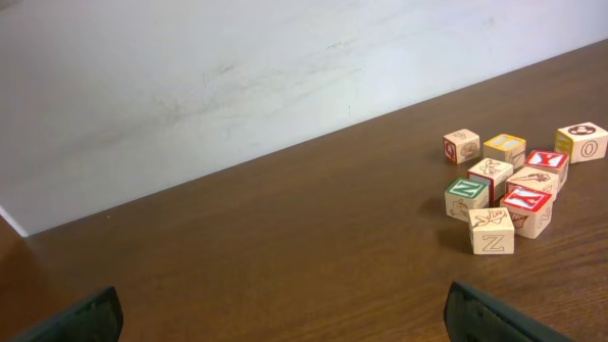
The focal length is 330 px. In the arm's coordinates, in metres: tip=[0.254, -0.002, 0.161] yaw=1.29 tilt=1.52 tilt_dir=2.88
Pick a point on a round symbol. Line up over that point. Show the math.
Round symbol: pixel (580, 129)
Spot straight below the gripper: below the image
Offset right in the image ≈ 0.285 m
Offset up in the image ≈ 0.267 m
Image right, in the arm's axes = (cos(yaw), sin(yaw)) = (cos(1.29), sin(1.29)) = (0.277, 0.961)
Image up, in the arm's axes = (-sin(yaw), cos(yaw)) = (-0.961, 0.277)
Move = offset right * image right + offset up * image up = 0.285 * (0.277, 0.961) + 0.267 * (-0.961, 0.277) = (-0.178, 0.348) m
Target = tip + move = (0.254, -0.002) + (-0.178, 0.348) = (0.076, 0.346) m
Length of the move = sqrt((-0.178)^2 + 0.348^2) = 0.391 m
Lined up before moving (within 0.02 m)? 0.391 >= 0.02, so no
